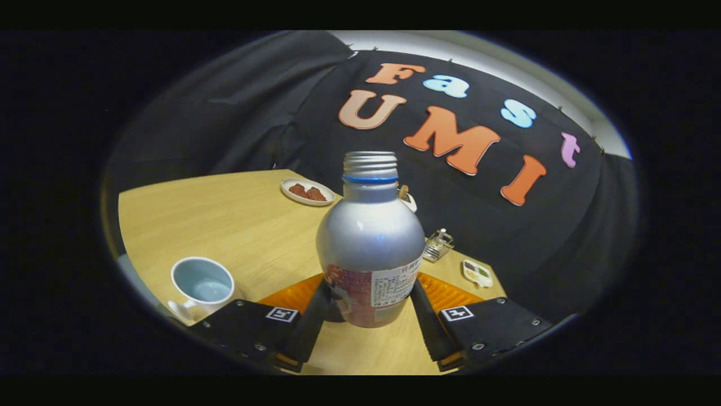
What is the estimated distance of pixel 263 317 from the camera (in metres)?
0.063

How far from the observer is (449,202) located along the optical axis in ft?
2.608

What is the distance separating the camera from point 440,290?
0.107 metres

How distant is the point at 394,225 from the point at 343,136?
95.3 centimetres

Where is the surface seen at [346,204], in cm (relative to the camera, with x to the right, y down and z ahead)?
(-1.1, -0.1, 10.2)

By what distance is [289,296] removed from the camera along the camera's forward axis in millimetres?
99

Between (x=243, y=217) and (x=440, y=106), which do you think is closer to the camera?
(x=243, y=217)

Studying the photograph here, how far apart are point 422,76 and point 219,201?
1.132 metres

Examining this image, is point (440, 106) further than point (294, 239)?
Yes

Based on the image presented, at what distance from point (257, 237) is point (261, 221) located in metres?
0.077

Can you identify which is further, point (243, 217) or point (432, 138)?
point (432, 138)

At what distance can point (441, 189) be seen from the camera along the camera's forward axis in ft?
2.622

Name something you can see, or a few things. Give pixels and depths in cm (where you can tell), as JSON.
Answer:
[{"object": "pale blue cup", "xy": [203, 285]}, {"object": "wooden table", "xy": [226, 220], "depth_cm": 35.5}, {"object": "silver bottle", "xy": [370, 242], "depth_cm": 9.0}]

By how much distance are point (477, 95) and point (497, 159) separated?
1.357 feet

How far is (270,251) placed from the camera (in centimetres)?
35.0

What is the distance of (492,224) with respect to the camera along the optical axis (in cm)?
72.6

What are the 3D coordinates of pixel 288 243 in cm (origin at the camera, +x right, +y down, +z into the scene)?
(-19.0, 10.5, 41.0)

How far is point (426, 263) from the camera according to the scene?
0.610 m
